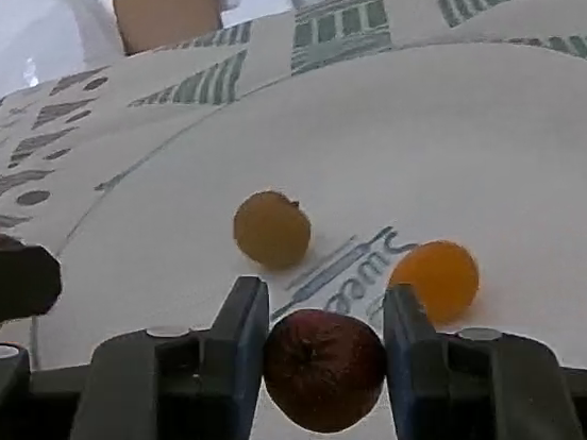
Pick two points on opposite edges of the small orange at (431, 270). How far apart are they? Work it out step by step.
Physical size ≈ 2.4 cm
Edge pixels: (409, 251), (470, 305)
Size in the image = sqrt((470 - 409)^2 + (305 - 251)^2) = 81 px
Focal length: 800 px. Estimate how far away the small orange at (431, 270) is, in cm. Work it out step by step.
Distance = focal length * physical size / size in the image = 800 * 2.4 / 81 = 23.7 cm
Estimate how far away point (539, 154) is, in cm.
26.2
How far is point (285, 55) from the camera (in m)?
0.45
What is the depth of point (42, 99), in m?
0.52
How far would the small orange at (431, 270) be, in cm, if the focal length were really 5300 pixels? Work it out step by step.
Distance = focal length * physical size / size in the image = 5300 * 2.4 / 81 = 157.0 cm
